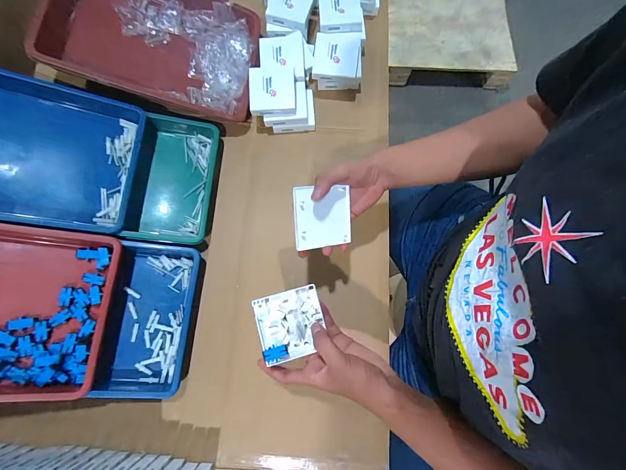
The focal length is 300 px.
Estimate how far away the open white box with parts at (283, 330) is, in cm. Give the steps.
Endpoints: (281, 292), (299, 358)
Physical size ≈ 9.2 cm
Apparent size = √((299 - 281)² + (358 - 292)²) = 68 px
Depth = focal length × physical size / apparent size = 300 × 9.2 / 68 = 40.6 cm
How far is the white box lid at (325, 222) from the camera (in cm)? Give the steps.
Endpoints: (311, 186), (311, 250)
Physical size ≈ 8.9 cm
Apparent size = 250 - 186 = 64 px
Depth = focal length × physical size / apparent size = 300 × 8.9 / 64 = 41.7 cm
